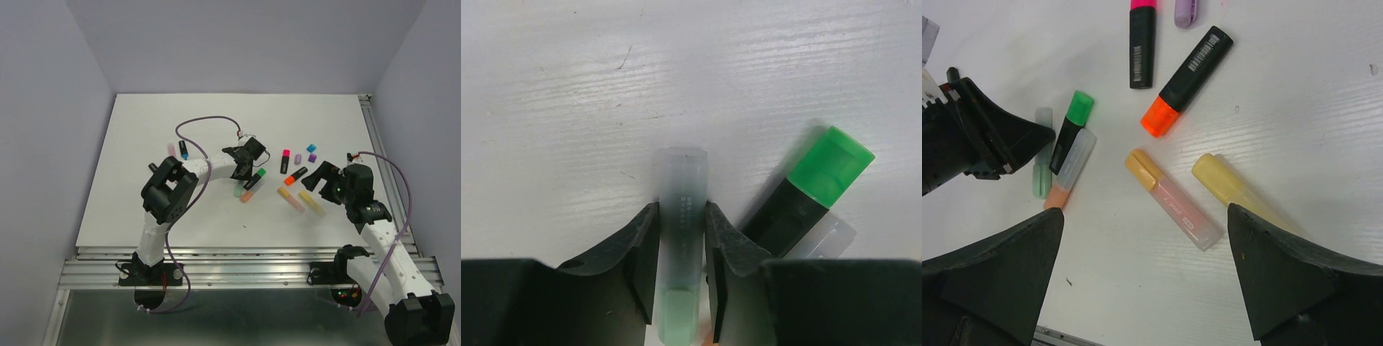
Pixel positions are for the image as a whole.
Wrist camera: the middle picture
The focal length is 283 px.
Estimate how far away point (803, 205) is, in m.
0.131
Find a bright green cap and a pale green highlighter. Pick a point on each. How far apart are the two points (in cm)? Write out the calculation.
Bright green cap: pixel (830, 166), depth ≈ 12.6 cm
Pale green highlighter: pixel (683, 177), depth ≈ 13.6 cm
Difference across the image ≈ 6.6 cm
Depth difference = 13.6 - 12.6 = 1.0 cm
Straight-line distance = sqrt(difference across the image^2 + depth difference^2) = sqrt(6.6^2 + 1.0^2) = 6.7 cm
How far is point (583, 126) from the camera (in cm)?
13.5
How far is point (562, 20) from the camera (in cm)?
12.0
